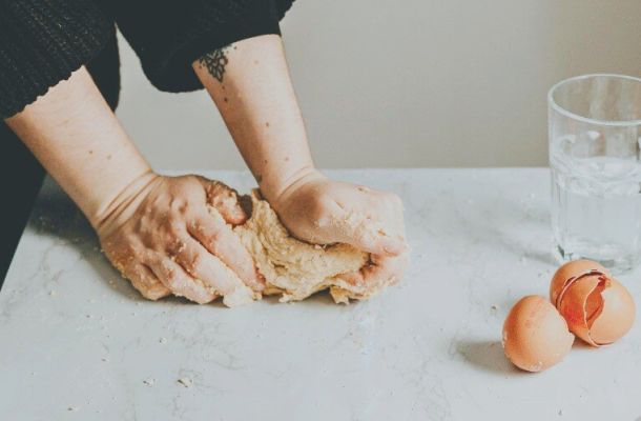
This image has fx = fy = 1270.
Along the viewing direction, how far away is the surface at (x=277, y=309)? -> 0.85 m
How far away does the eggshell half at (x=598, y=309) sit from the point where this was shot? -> 0.79 m
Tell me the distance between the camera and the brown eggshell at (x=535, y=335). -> 0.77 m
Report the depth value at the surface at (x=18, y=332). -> 0.84 m
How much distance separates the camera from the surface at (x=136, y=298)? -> 0.87 m
